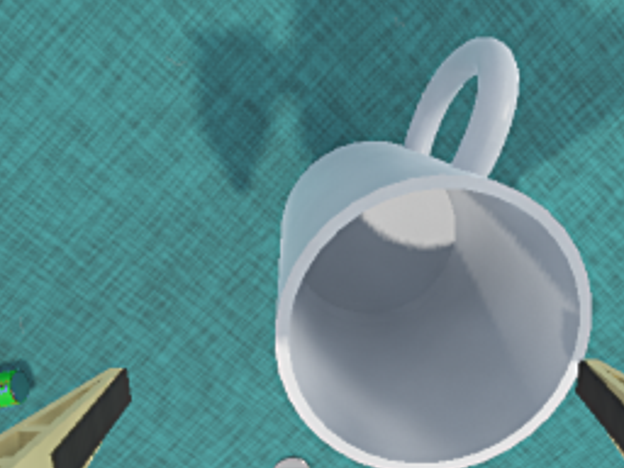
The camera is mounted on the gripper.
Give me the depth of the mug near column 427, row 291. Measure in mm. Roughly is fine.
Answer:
231 millimeters
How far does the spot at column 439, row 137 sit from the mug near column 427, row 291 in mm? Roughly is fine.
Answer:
65 millimeters
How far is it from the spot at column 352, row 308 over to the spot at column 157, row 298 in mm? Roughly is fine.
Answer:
83 millimeters
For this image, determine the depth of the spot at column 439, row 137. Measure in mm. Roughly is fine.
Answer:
221 millimeters
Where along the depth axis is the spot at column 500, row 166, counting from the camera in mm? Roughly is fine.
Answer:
225 millimeters
